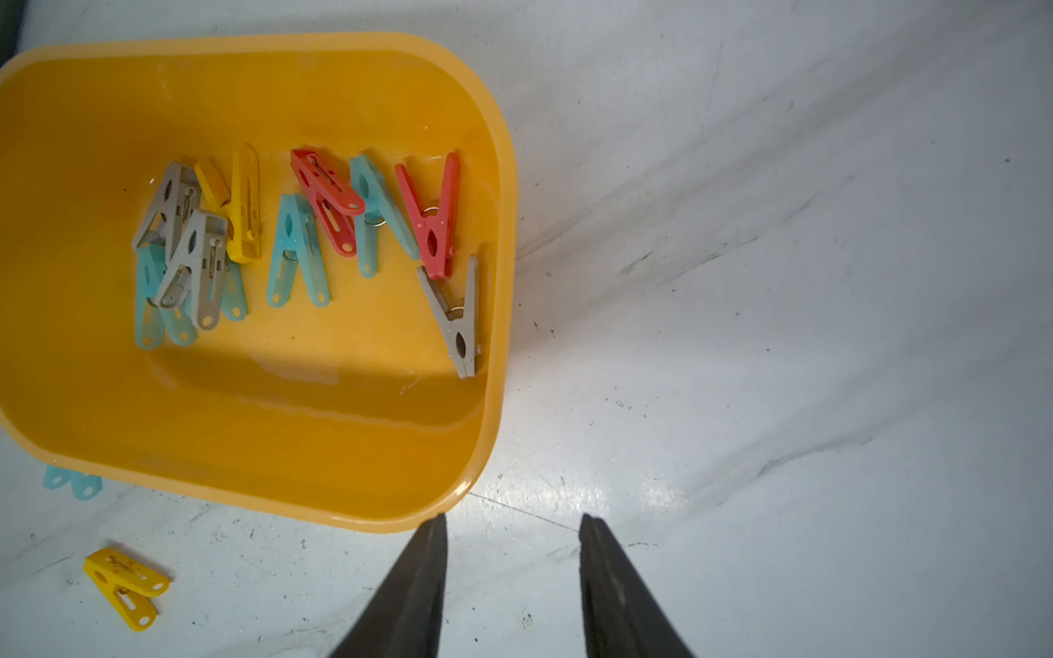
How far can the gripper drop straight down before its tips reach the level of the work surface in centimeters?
9
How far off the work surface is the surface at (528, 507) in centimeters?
0
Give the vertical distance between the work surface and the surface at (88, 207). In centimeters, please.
3
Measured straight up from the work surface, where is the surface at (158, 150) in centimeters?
2
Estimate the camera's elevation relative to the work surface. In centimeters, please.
18
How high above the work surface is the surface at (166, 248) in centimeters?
2
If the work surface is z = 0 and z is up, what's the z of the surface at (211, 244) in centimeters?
2
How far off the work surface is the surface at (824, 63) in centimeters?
0
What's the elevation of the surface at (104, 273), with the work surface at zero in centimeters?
2
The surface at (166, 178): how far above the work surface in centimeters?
2
